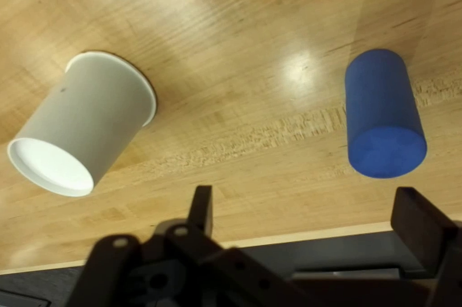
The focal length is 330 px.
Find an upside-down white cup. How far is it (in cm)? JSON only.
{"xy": [85, 117], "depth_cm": 21.8}
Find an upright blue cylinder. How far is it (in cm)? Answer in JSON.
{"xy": [380, 108], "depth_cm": 16.6}
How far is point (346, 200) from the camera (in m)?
0.314
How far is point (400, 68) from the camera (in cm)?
19.5
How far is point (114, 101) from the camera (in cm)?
23.7
